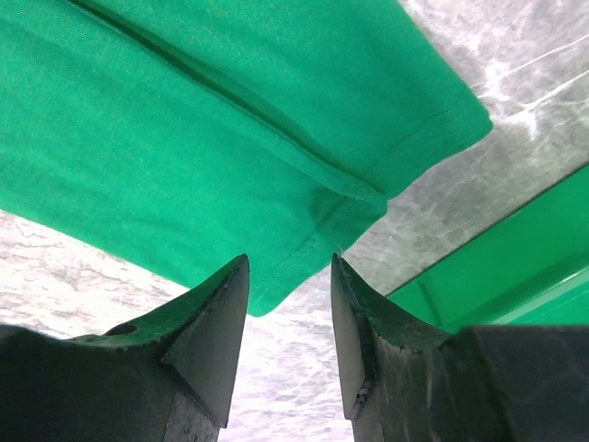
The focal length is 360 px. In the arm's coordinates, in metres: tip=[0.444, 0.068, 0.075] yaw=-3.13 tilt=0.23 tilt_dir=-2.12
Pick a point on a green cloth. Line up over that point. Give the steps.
Green cloth: at (185, 135)
Where the gripper would land: (279, 190)
Error right in the image ≈ -0.042 m
Error up in the image ≈ 0.033 m
Image right, in the arm's axes = (cos(yaw), sin(yaw)) = (cos(-3.13), sin(-3.13)) = (-1.000, -0.012)
Image up, in the arm's axes = (-sin(yaw), cos(yaw)) = (0.012, -1.000)
Move = error right × image right + error up × image up = -0.042 × (-1.000, -0.012) + 0.033 × (0.012, -1.000) = (0.042, -0.032) m
Goal = tip + move = (0.444, 0.068) + (0.042, -0.032) = (0.486, 0.036) m
Length of the move = √(0.042² + (-0.032)²) = 0.053 m
Lined up to begin with (within 0.02 m)? 0.053 ≥ 0.02, so no
